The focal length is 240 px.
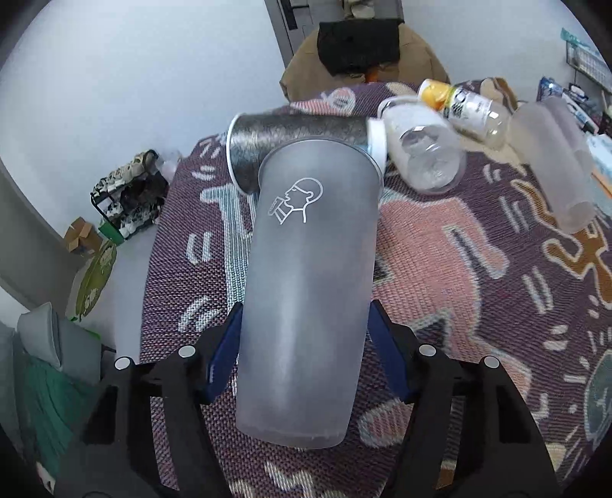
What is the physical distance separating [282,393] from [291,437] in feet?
0.068

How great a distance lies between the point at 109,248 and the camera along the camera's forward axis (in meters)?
1.539

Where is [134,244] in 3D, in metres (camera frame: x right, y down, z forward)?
(-1.346, -0.006, 1.496)

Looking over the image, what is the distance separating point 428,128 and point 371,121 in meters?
0.051

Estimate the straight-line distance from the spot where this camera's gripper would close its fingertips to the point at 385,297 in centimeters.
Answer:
5.9

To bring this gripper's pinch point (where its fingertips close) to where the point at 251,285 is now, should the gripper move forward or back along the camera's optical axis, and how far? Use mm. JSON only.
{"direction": "back", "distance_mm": 23}

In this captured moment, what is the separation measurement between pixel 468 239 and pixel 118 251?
2.163m

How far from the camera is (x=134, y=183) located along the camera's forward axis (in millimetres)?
1271

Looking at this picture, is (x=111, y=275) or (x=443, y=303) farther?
(x=111, y=275)

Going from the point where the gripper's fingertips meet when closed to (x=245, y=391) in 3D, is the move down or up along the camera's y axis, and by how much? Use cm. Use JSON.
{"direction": "down", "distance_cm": 3.0}

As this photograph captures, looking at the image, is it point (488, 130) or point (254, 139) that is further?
point (488, 130)

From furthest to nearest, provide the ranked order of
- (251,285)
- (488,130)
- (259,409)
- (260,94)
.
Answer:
(260,94)
(488,130)
(251,285)
(259,409)

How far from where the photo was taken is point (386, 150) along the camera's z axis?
179 mm

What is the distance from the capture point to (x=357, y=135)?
17.8 centimetres

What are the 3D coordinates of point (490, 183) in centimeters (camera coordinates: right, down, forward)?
(19.9, -6.7, 18.9)

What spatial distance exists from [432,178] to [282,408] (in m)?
0.212

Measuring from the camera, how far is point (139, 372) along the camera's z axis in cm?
6.1

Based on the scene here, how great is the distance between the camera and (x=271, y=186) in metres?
0.124

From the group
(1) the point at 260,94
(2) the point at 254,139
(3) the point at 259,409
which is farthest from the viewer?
(1) the point at 260,94

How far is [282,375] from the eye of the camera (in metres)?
0.085

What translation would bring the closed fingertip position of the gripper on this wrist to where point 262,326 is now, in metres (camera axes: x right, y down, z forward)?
(-0.018, -0.001, -0.036)

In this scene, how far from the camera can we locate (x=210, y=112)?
4.150 feet

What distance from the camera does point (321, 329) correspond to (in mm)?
92

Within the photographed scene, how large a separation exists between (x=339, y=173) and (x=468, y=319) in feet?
0.420

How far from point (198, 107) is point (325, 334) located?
1611mm

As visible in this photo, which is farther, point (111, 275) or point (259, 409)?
point (111, 275)

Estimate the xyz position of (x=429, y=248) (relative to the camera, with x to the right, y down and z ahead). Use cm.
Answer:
(9.6, 0.2, 16.6)
